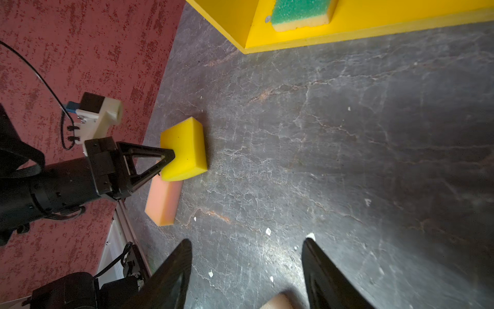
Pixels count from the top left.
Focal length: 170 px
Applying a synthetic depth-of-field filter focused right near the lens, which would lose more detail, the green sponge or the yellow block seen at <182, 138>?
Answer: The yellow block.
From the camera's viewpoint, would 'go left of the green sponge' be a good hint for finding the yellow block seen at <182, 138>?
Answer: Yes.
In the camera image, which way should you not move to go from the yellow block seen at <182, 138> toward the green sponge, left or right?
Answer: Left.
